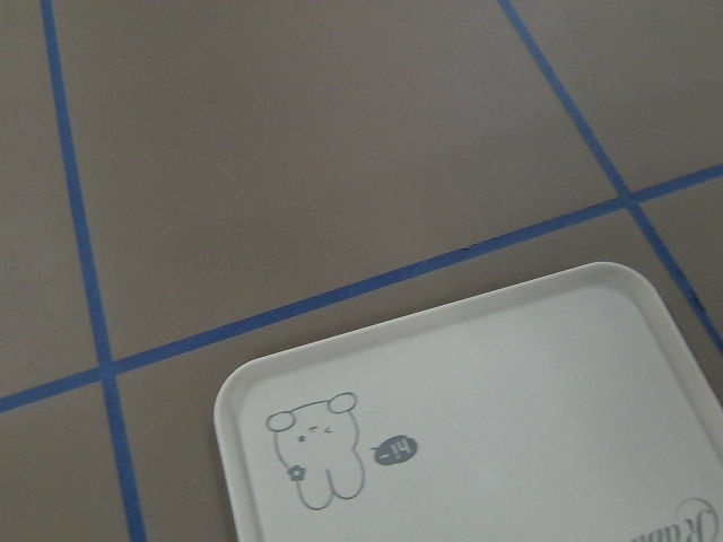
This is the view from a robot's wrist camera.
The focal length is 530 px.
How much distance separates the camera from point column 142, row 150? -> Point column 142, row 150 appears at a camera distance of 42.4 centimeters.
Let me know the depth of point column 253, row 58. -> The range from the camera to point column 253, row 58 is 45.9 centimeters.
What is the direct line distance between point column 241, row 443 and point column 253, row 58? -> Point column 253, row 58 lies at a distance from point column 241, row 443 of about 32.2 centimeters.
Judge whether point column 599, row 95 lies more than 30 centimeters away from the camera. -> yes
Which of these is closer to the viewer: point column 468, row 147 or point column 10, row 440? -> In the comparison between point column 468, row 147 and point column 10, row 440, the closer to the camera is point column 10, row 440.
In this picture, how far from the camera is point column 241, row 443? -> Point column 241, row 443 has a depth from the camera of 33.5 centimeters.
